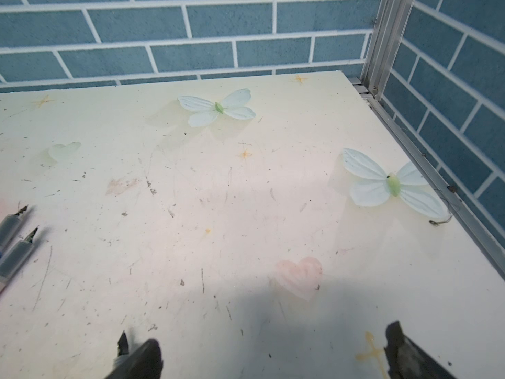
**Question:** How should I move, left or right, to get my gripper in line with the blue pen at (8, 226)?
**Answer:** left

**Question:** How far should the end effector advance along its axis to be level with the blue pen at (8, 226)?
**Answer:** 110 millimetres

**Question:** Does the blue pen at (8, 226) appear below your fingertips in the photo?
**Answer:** no

